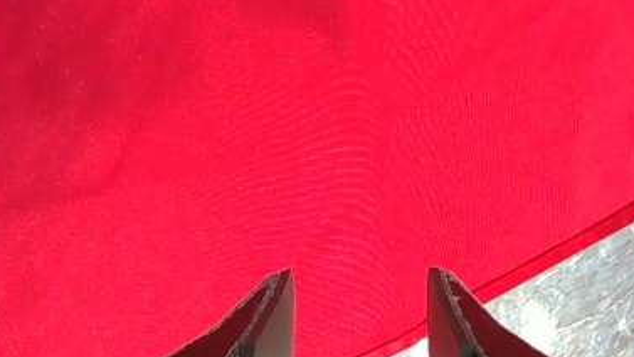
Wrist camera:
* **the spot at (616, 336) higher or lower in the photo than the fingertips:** lower
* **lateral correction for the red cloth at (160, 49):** left 0.05 m
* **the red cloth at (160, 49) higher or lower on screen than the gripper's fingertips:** higher
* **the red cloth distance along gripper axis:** 0.06 m
